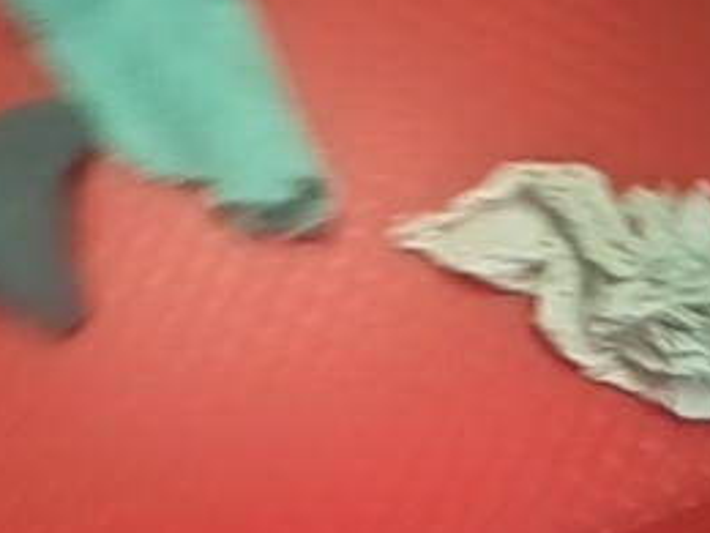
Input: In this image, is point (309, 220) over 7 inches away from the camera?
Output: Yes
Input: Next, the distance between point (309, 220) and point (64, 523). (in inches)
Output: 4.1 inches
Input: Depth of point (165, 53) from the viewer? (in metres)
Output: 0.247 metres
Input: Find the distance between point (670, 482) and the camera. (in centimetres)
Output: 23.7 centimetres
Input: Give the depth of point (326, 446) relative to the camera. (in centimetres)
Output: 23.6 centimetres
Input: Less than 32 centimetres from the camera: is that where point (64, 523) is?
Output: Yes
